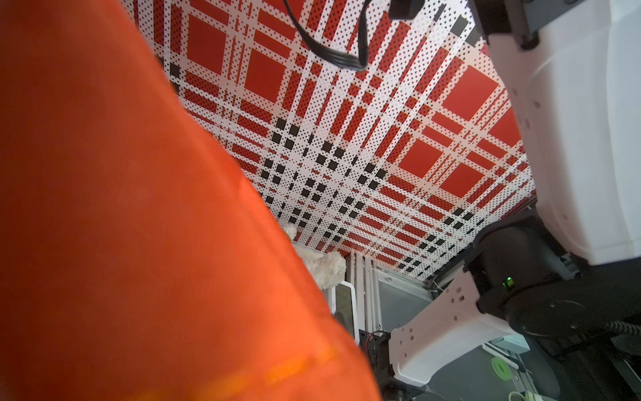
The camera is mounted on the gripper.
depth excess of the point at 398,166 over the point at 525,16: 0.400 metres.
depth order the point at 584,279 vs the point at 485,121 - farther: The point at 485,121.
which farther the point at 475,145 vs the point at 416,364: The point at 475,145.
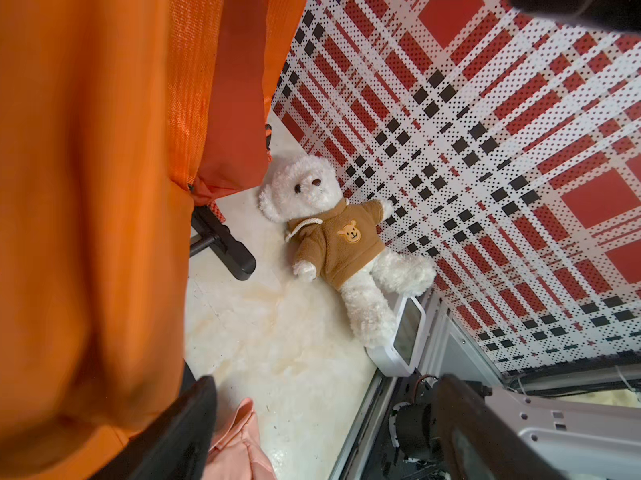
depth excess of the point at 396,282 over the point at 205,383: 0.364 metres.
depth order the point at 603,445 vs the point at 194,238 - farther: The point at 194,238.
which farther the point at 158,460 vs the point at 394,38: The point at 394,38.
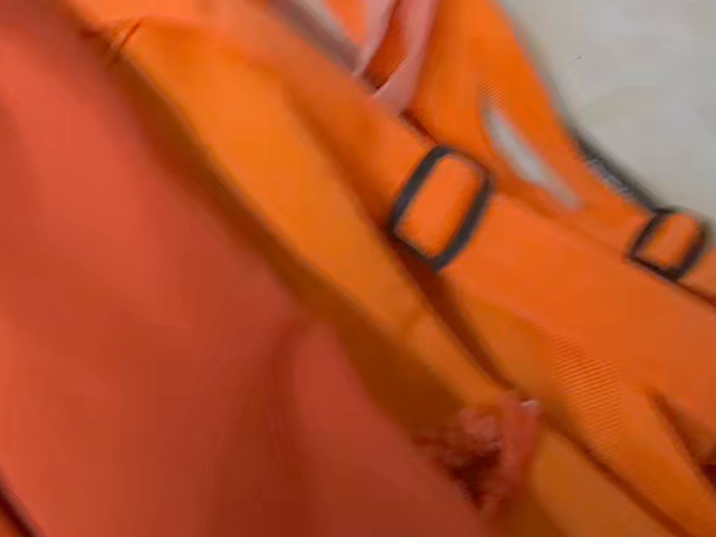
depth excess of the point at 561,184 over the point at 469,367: 0.080 metres.
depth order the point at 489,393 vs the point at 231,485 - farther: The point at 489,393.
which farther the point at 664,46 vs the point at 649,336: The point at 664,46.
